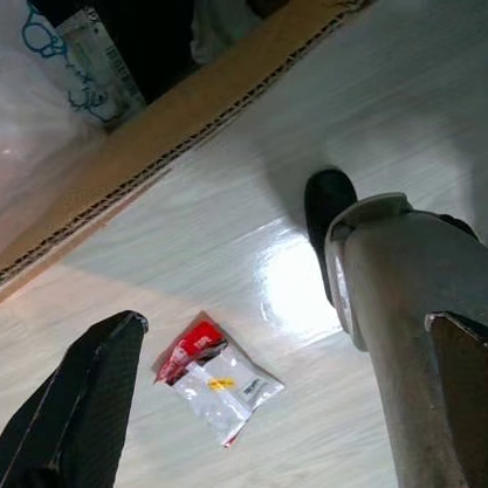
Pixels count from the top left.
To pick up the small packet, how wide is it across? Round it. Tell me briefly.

It's about 0.15 m across.

